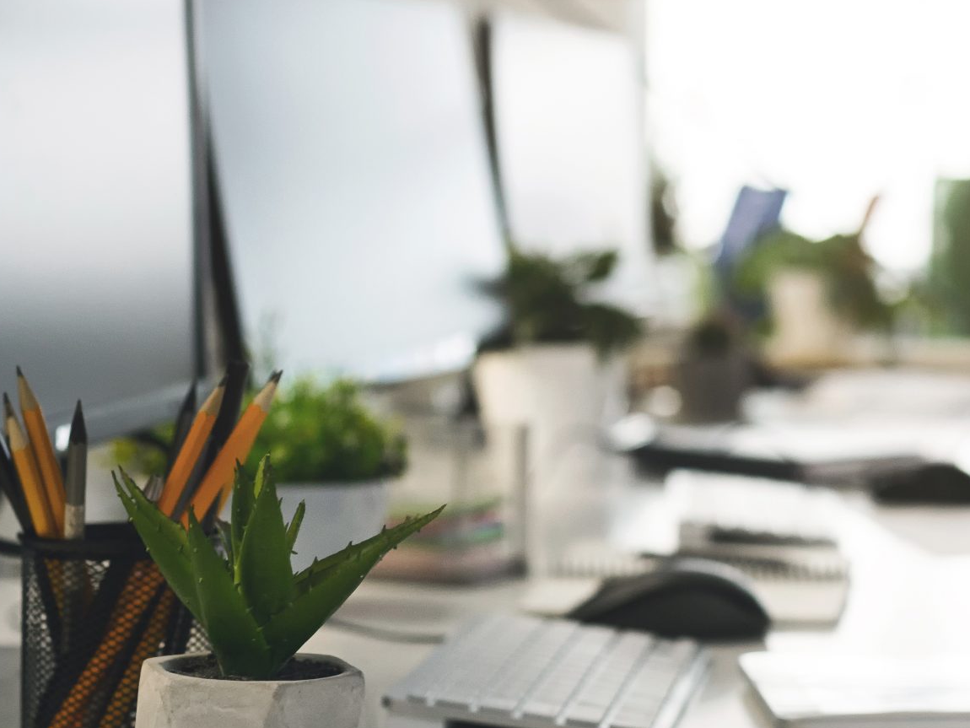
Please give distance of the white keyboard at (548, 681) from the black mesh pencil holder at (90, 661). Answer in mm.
~228mm
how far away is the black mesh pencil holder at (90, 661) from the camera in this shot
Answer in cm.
~107.6cm
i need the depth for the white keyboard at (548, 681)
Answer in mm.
~1240mm
